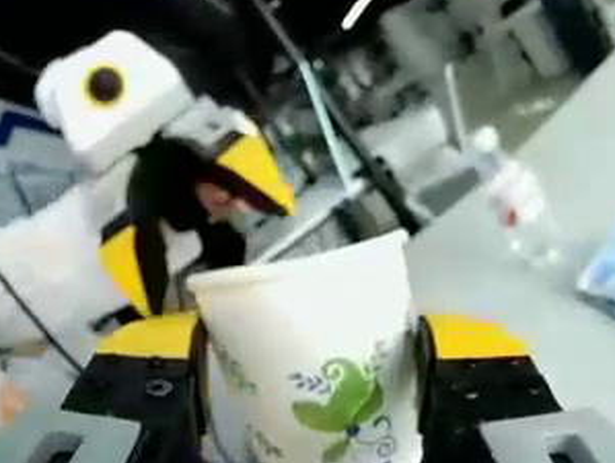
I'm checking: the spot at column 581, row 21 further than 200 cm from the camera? Yes.
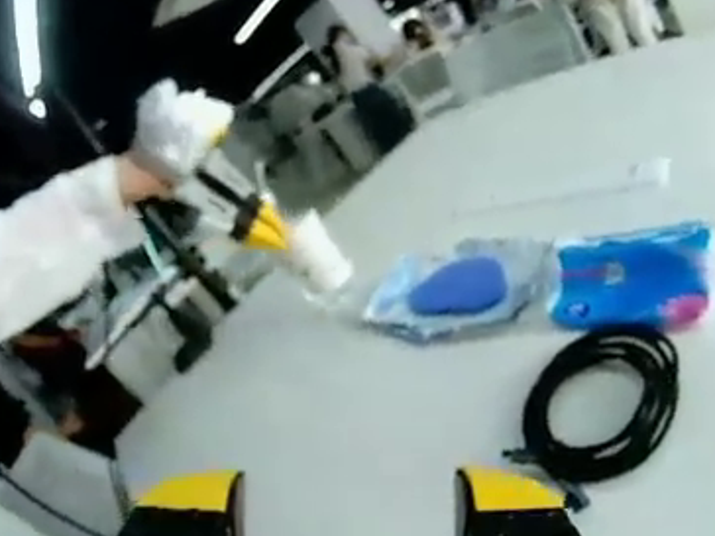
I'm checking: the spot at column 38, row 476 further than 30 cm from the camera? Yes.
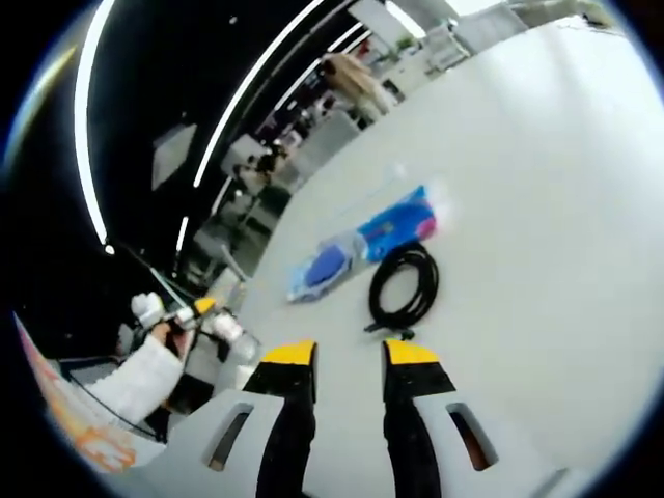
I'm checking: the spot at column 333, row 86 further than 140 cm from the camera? Yes.
